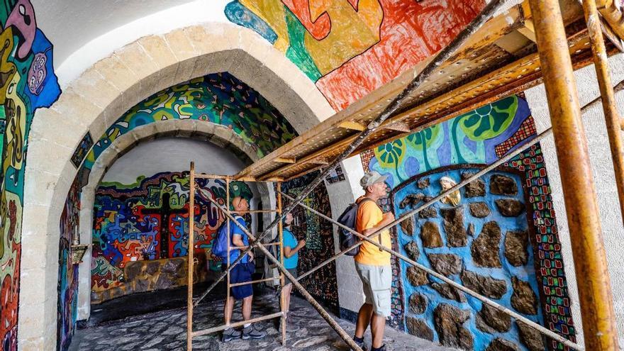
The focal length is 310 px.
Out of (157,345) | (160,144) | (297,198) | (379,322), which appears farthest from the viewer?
(160,144)

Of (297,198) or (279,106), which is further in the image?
(279,106)

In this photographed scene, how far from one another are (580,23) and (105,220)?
27.9 feet

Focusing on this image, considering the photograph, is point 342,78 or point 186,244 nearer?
point 342,78

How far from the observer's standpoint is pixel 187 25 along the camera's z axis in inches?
124

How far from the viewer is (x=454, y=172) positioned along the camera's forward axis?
9.83 ft

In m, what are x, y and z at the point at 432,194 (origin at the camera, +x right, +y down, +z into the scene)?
(1.26, 0.20, 3.20)

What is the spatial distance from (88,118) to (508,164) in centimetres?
365

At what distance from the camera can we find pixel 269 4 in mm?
3467

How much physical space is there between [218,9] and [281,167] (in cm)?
190

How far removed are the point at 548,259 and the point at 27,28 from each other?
12.6 feet

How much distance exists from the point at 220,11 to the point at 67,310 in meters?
3.91

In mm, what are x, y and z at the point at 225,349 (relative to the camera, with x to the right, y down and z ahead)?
(-952, 1928, 3377)

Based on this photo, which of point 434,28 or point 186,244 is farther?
point 186,244

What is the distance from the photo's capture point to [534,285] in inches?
96.4

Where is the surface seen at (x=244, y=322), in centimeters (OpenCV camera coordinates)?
(-73, 161, 333)

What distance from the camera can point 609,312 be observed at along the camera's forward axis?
640mm

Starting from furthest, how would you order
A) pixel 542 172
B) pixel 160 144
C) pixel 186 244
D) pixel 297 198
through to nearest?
pixel 186 244
pixel 160 144
pixel 542 172
pixel 297 198

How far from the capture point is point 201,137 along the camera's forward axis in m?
5.95

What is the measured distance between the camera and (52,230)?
8.16 ft

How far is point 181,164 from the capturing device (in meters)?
7.63

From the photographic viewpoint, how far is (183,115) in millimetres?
5098

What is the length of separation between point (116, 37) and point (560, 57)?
3386 millimetres
